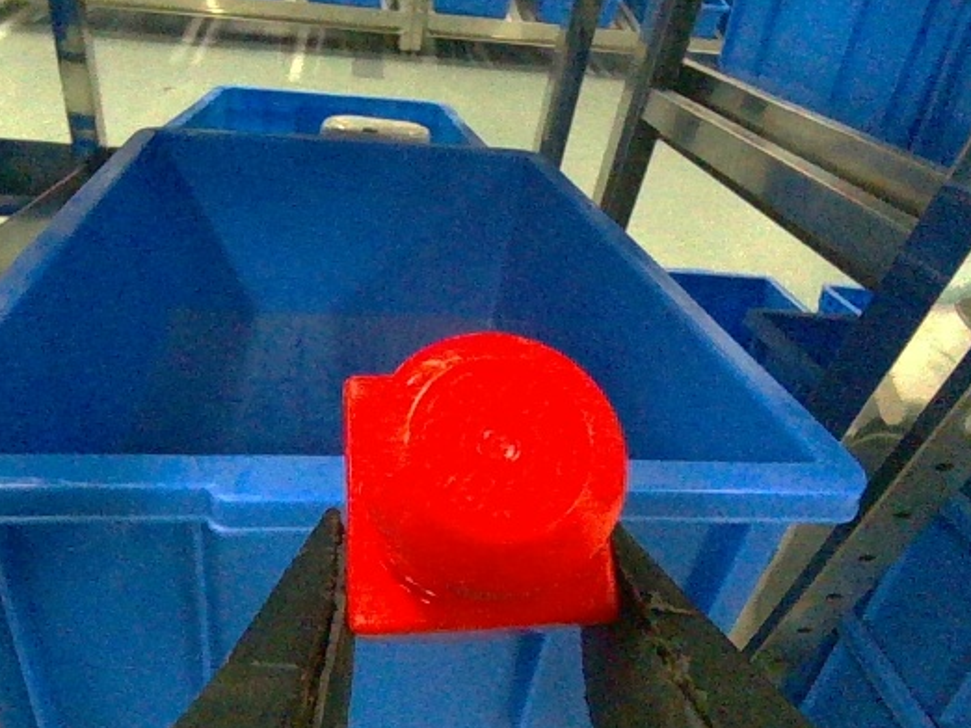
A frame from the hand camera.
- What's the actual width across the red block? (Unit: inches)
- 1.2 in
